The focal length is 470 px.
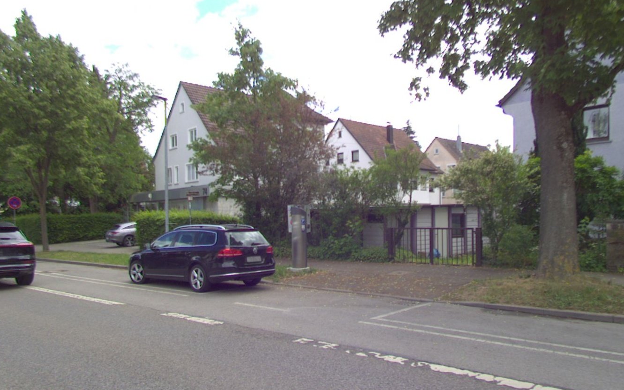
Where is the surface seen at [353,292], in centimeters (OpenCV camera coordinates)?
(94, 210, 1023)

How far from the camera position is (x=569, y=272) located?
8.50 meters

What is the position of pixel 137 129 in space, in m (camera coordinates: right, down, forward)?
(-14.47, -5.24, 39.41)

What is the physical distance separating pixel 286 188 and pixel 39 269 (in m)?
9.23

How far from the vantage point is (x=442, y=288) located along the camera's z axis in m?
10.1

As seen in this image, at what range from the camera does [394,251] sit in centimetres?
1506

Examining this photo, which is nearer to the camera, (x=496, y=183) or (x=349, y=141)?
(x=496, y=183)

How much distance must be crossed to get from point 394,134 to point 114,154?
2922 centimetres

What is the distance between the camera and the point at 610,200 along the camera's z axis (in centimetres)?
1224

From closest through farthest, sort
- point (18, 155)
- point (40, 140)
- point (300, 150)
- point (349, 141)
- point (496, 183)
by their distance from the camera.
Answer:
point (496, 183) → point (300, 150) → point (18, 155) → point (40, 140) → point (349, 141)

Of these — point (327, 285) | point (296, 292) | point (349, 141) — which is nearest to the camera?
point (296, 292)

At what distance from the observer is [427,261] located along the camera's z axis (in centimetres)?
1509

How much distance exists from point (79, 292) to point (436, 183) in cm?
980

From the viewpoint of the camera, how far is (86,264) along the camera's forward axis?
61.0 feet

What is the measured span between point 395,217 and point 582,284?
845cm

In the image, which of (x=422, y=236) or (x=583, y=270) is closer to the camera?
(x=583, y=270)

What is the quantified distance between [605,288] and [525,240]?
4711 mm

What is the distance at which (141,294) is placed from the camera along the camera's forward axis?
35.1 ft

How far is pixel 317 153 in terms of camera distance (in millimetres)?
18332

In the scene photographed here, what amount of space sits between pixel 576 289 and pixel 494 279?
1.79 meters

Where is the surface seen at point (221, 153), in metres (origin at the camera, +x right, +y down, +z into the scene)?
(-3.51, -1.55, 18.42)

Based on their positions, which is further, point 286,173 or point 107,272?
point 286,173

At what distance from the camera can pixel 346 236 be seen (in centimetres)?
1606
